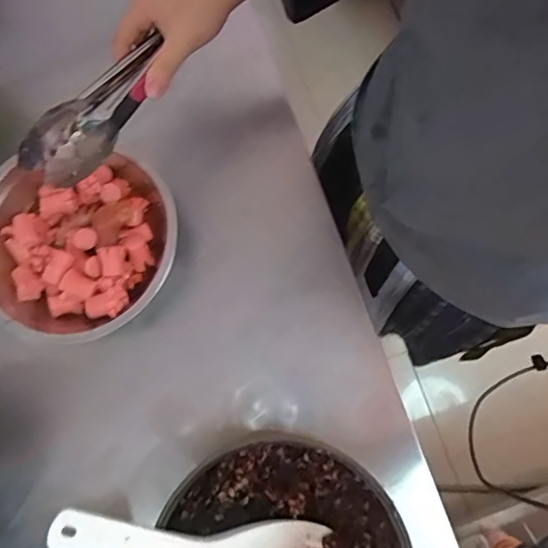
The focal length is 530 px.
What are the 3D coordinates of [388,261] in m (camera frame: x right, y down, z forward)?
(0.127, -0.017, 0.584)

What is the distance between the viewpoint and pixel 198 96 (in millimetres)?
623

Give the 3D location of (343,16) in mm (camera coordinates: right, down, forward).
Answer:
(87, -325, 628)

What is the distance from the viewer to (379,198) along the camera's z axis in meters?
0.47

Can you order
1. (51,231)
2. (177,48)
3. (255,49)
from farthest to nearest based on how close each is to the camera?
(255,49) > (51,231) > (177,48)

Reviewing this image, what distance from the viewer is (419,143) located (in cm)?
39.4

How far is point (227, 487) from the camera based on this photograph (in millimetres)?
469

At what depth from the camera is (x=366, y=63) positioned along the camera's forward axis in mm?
652

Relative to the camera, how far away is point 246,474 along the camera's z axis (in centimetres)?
46.9

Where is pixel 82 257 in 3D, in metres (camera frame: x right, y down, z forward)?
(-0.199, -0.020, 0.550)

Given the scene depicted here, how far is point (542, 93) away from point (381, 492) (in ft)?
1.06

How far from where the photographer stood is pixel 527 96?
246 mm

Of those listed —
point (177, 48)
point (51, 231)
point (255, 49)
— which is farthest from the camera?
point (255, 49)

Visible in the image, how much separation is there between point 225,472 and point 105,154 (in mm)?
289

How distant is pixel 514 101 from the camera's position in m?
0.26

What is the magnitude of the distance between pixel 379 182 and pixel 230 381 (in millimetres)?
247

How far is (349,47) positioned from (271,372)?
1.354ft

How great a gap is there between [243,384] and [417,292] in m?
0.21

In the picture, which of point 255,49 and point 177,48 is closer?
point 177,48

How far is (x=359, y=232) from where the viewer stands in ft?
2.15

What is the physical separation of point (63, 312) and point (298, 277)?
244 millimetres

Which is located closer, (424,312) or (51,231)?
(51,231)

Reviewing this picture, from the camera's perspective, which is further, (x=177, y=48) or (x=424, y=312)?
(x=424, y=312)
